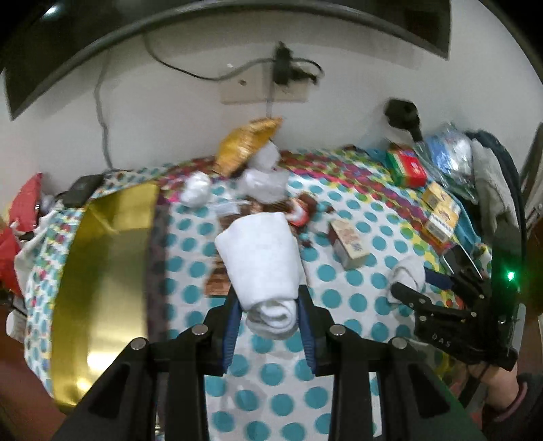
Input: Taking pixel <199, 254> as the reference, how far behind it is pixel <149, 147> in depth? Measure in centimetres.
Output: 12.2 cm
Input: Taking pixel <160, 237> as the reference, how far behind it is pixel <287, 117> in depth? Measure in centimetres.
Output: 10.9 cm
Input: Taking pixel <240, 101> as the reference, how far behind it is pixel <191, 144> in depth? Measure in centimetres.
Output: 5.7 cm
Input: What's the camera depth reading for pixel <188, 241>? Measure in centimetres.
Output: 27.9 cm
